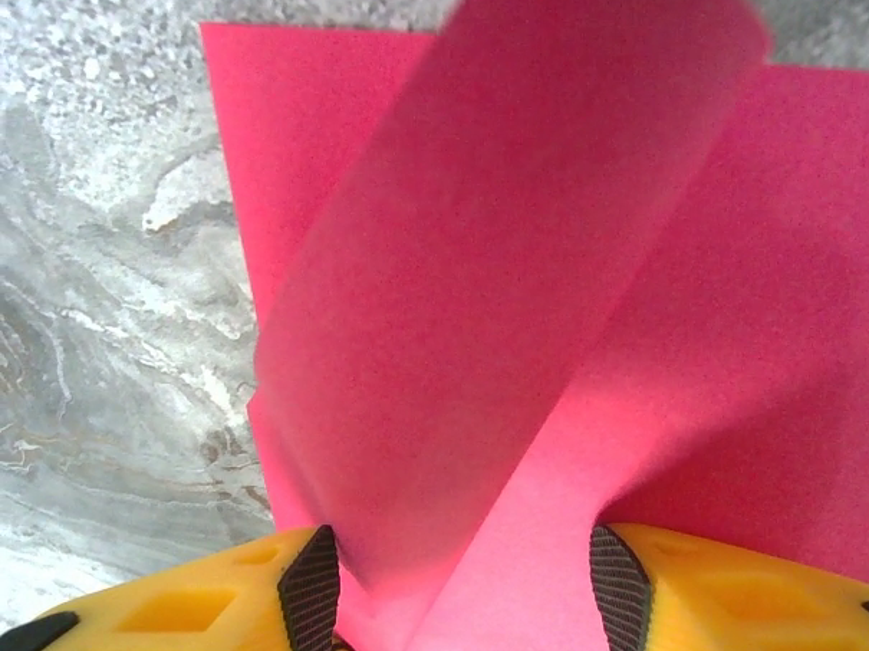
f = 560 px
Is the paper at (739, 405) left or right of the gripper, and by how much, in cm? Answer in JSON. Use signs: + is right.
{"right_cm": 3.4}
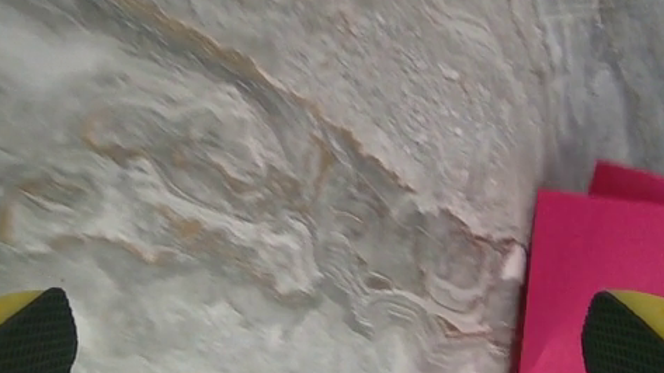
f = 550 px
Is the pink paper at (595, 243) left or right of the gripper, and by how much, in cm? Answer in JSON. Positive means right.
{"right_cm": 12.6}
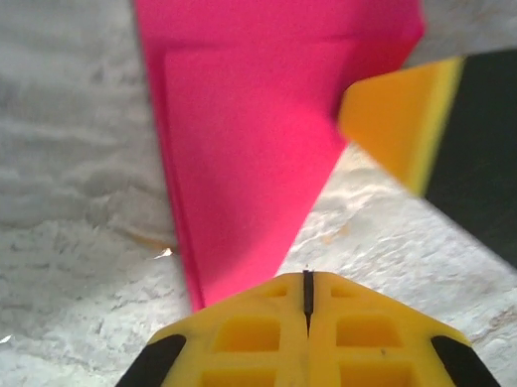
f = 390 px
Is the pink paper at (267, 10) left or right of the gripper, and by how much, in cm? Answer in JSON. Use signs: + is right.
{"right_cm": -1.1}
